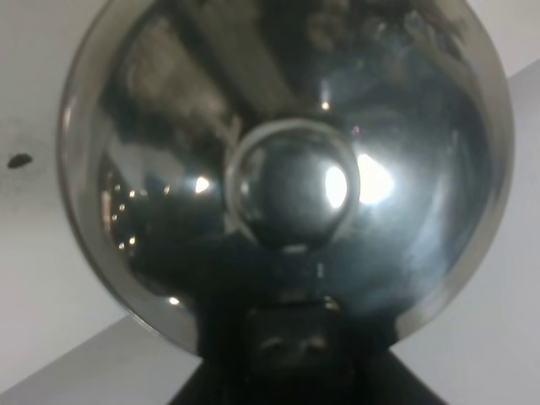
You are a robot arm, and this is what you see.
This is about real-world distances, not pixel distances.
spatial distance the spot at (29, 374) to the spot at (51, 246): 16.5 centimetres
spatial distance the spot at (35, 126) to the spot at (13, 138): 1.0 centimetres
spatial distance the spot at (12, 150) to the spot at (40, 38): 5.6 centimetres
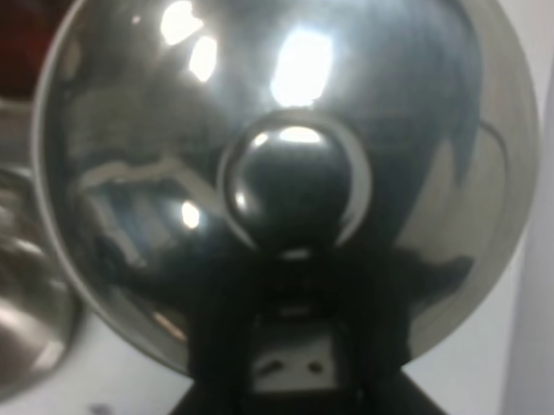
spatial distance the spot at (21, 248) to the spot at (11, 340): 3.9 centimetres
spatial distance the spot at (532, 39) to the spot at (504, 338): 20.9 centimetres
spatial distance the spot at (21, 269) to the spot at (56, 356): 4.9 centimetres
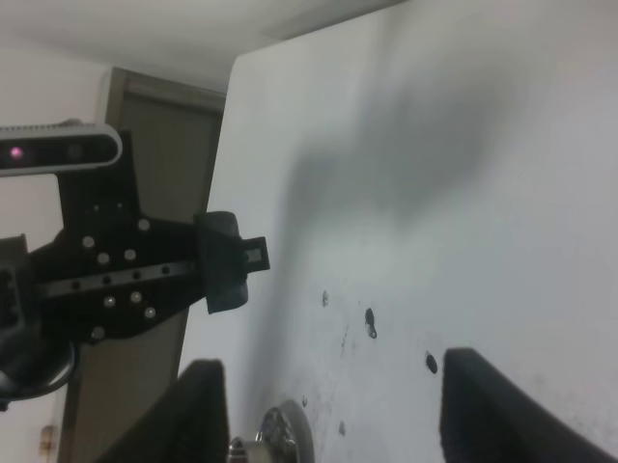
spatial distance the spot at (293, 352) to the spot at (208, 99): 57.8 centimetres
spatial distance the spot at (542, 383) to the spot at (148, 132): 77.8 centimetres
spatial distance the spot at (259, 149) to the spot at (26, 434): 59.4 centimetres
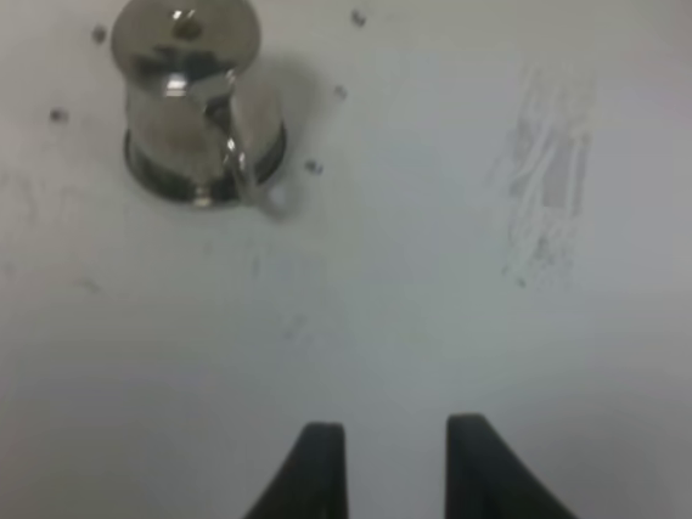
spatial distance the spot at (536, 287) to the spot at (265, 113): 17.6 centimetres
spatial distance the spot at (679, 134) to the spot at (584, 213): 9.2 centimetres
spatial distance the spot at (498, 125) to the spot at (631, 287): 13.0 centimetres
